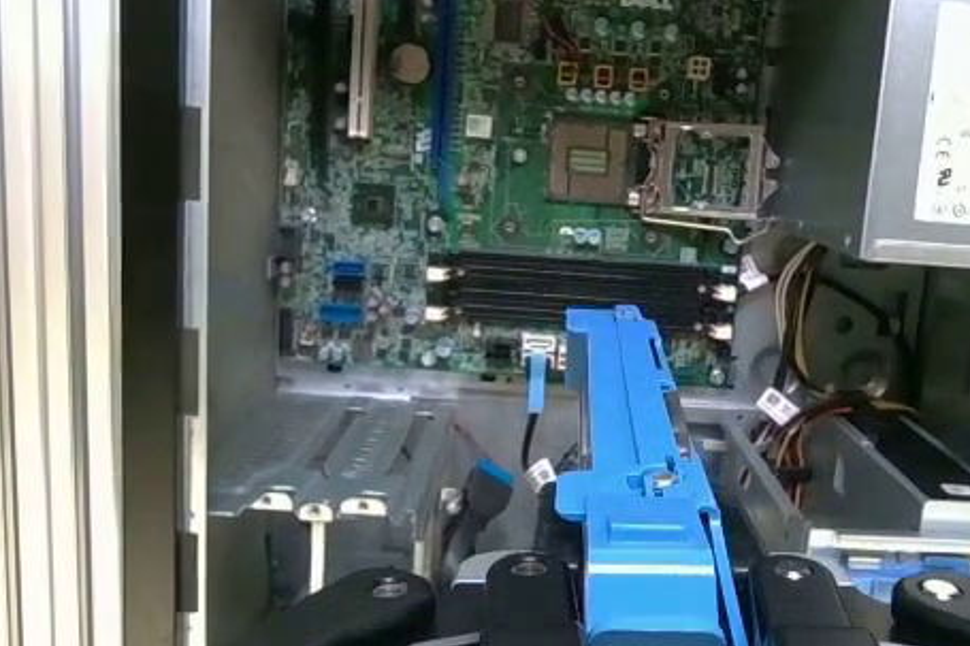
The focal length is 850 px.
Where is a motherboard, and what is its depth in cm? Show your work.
Pixel: (489, 90)
Edge pixels: (282, 127), (755, 147)
Apparent size = √((755 - 282)² + (147 - 127)²) = 473 px
Real size ≈ 24.3 cm
Depth = focal length · real size / apparent size = 850 · 24.3 / 473 = 43.7 cm
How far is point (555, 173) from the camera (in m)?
0.440
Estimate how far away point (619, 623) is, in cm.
11.3
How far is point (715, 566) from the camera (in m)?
0.127
